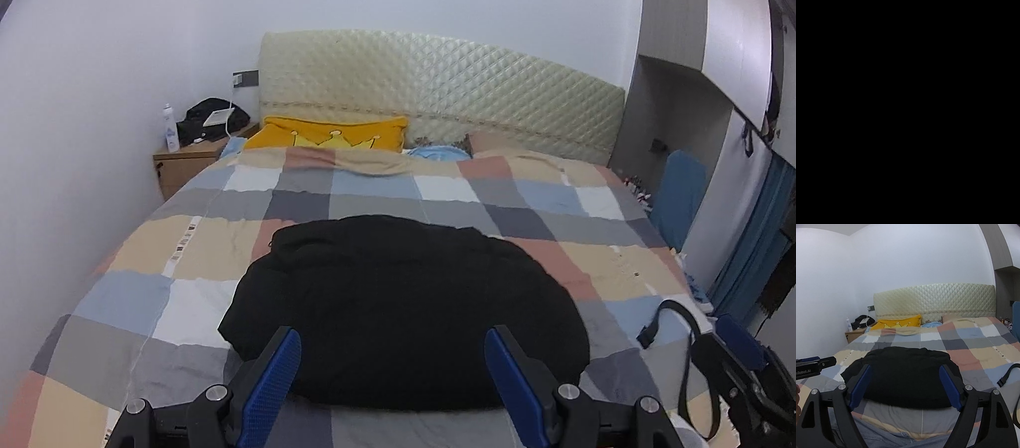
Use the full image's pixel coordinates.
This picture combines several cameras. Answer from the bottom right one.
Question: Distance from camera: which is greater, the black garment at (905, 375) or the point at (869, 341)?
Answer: The point at (869, 341) lies farther out.

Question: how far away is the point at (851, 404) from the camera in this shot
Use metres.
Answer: The depth is 0.065 metres.

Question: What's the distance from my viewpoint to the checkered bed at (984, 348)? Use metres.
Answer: Estimated at 0.648 metres.

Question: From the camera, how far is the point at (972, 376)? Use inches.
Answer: Estimated at 17.6 inches.

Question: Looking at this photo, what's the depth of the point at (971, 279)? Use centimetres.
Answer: The point at (971, 279) sits about 107.1 centimetres away.

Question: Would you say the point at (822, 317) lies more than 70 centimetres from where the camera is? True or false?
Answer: true

